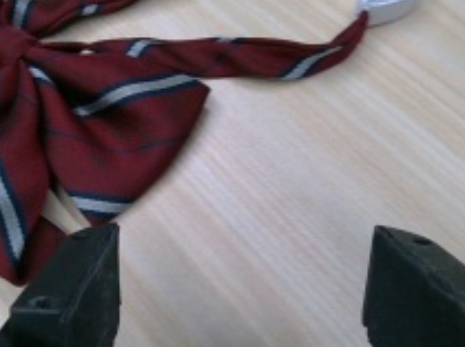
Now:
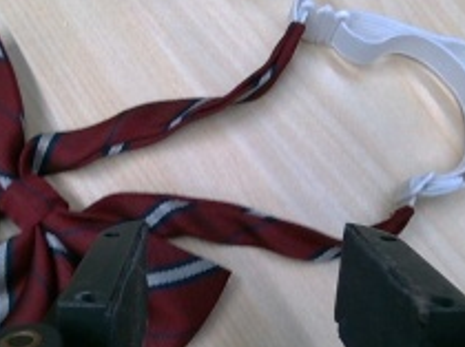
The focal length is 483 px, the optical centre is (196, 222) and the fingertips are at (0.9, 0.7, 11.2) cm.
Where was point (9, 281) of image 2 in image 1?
out of view
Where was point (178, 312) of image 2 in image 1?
[163, 120]
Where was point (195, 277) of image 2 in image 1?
[176, 87]
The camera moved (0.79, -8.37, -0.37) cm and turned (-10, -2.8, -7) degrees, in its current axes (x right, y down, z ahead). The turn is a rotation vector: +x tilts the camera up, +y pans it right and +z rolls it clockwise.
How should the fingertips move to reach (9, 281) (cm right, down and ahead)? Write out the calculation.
Same point in image 1: out of view, so can't triangulate
Estimated depth ≈ 14.5 cm
Right of the camera = (x - centre x) · depth / focal length = (9 - 196) · 14.5 / 483 = -5.6 cm
Down from the camera = (y - centre y) · depth / focal length = (281 - 222) · 14.5 / 483 = 1.8 cm
From the fingertips = (right, down, depth) - fingertips = (-5.6, 1.8, 14.5) - (0.9, 0.7, 11.2) = (-6.5, 1.1, 3.3) cm
Between the fingers? no
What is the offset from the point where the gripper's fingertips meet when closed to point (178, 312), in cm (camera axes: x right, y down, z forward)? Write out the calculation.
Same point in image 1: (163, 120)
Lens distortion: small
Corrected for the turn = (163, 120) rotated by (10, 2.8, 7) degrees = (204, 26)
Disparity in y = 26 - 312 = -286 px
Pixels from centre = 26 - 222 = -196 px
Depth = (focal length · move down - pixels from centre · move ahead) / disparity = (483 · (-8.37) - (-196) · (-0.37)) / (-286) = (-4042.71 - 72.52) / (-286) = -4115.23 / (-286) = 14.4 cm
Right of the camera = (x - centre x) · depth / focal length = (178 - 196) · 14.4 / 483 = -0.5 cm
Down from the camera = (y - centre y) · depth / focal length = (312 - 222) · 14.4 / 483 = 2.7 cm
From the fingertips = (right, down, depth) - fingertips = (-0.5, 2.7, 14.4) - (0.9, 0.7, 11.2) = (-1.4, 2.0, 3.2) cm
Between the fingers? no
